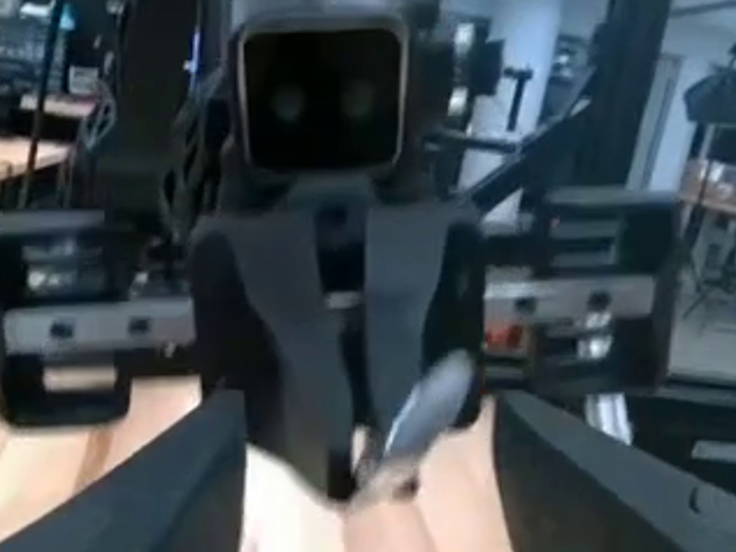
### What is the depth value of the surface at (416, 98)? In cm, please. Answer in JSON.
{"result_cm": 20.7}

### What is the depth value of the surface at (73, 247)? In cm, please. Answer in JSON.
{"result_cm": 19.2}

### What is the depth value of the surface at (354, 247)? In cm, please. Answer in JSON.
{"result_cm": 18.6}

### What is the depth value of the surface at (525, 323)? In cm, please. Answer in JSON.
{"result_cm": 21.9}

### What is the depth value of the surface at (433, 318)? In cm, please. Answer in JSON.
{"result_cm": 17.0}

### What is the depth value of the surface at (242, 432)? In cm, please. Answer in JSON.
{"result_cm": 9.8}

### I'd like the distance from the camera to the surface at (119, 388). In cm, please. Answer in JSON.
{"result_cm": 20.8}

